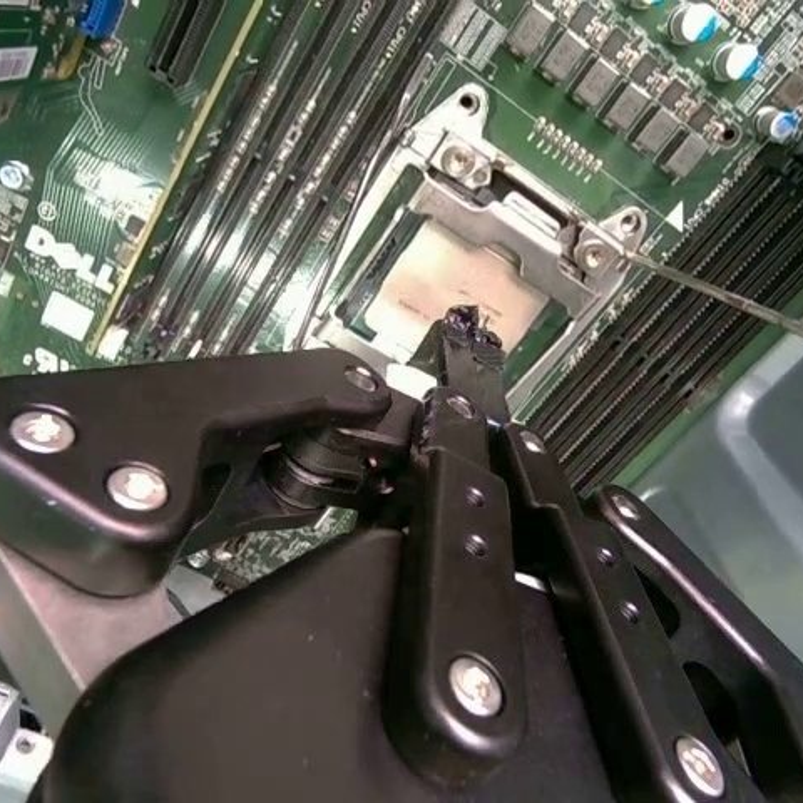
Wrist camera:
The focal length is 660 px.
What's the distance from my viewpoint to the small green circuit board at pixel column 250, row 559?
About 0.248 meters
